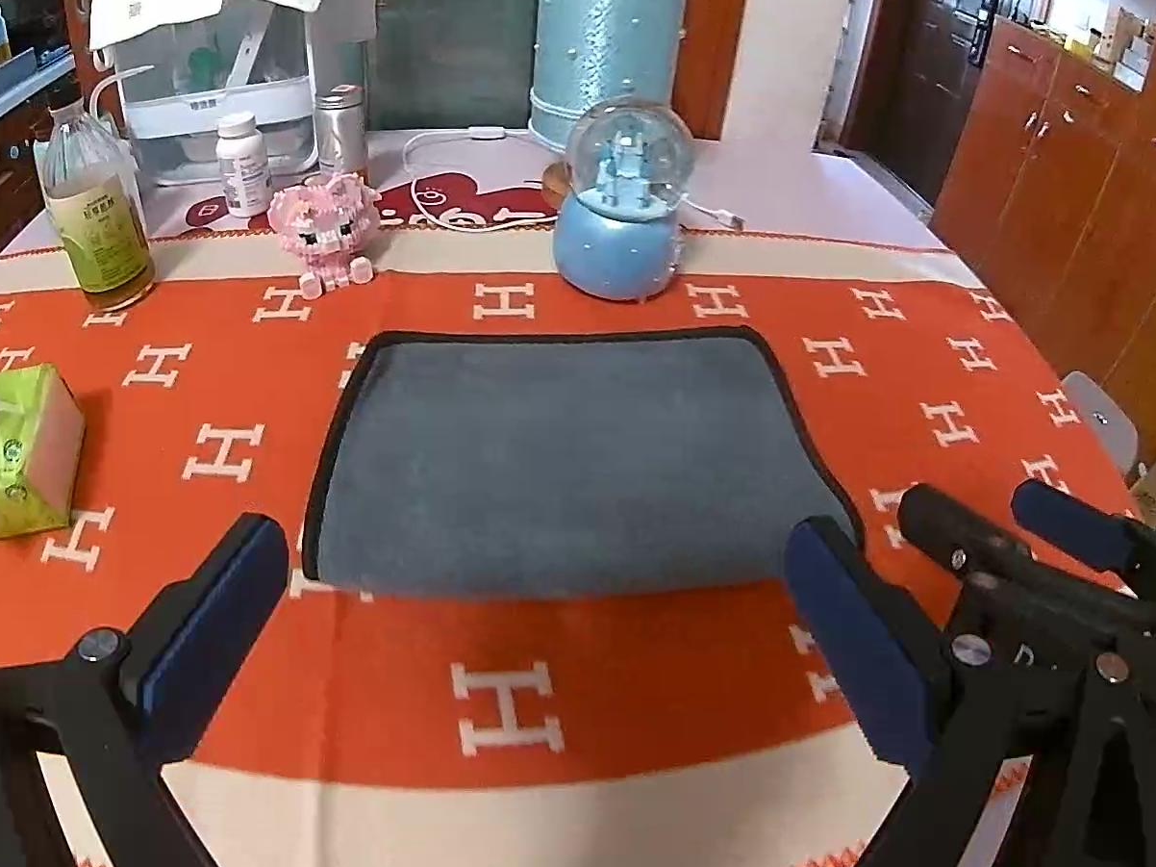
### Splitting the picture with one vertical line so the blue snow globe near (632, 149) and the bottle near (242, 149) land on different sides, which side gets the blue snow globe near (632, 149): left or right?
right

### From the camera's view, which side of the blue cylinder near (611, 14) should I push, right or left, to slide it away from the tissue pack near (39, 422)?
left

### From the camera's view, is the claim 'the blue snow globe near (632, 149) is not right of the tissue pack near (39, 422)' mistaken?
yes

### Would shifting the blue cylinder near (611, 14) a little to the left in the picture bring it closer to the bottle near (242, 149) there?
yes

### Sorting by position in the frame with the lowest in the image listed first, which of the blue cylinder near (611, 14) or the bottle near (242, 149) comes first?
the bottle

### Cutting away the image from the bottom up, is the blue cylinder near (611, 14) gone before the tissue pack near (39, 422)?
no

